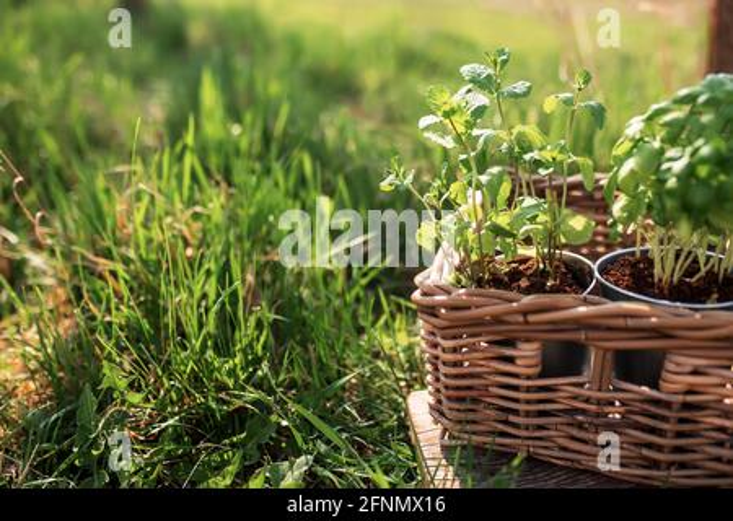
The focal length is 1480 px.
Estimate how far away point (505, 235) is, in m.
1.280
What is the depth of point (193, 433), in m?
1.431
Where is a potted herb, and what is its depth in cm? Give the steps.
Position in the image: (502, 186)
Edge pixels: (486, 56), (518, 290)
Size in the image = √((518 - 486)² + (290 - 56)²) = 236 px
True size ≈ 21.0 cm
Depth = focal length · true size / size in the image = 1480 · 21.0 / 236 = 131.7 cm
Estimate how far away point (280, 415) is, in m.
1.426
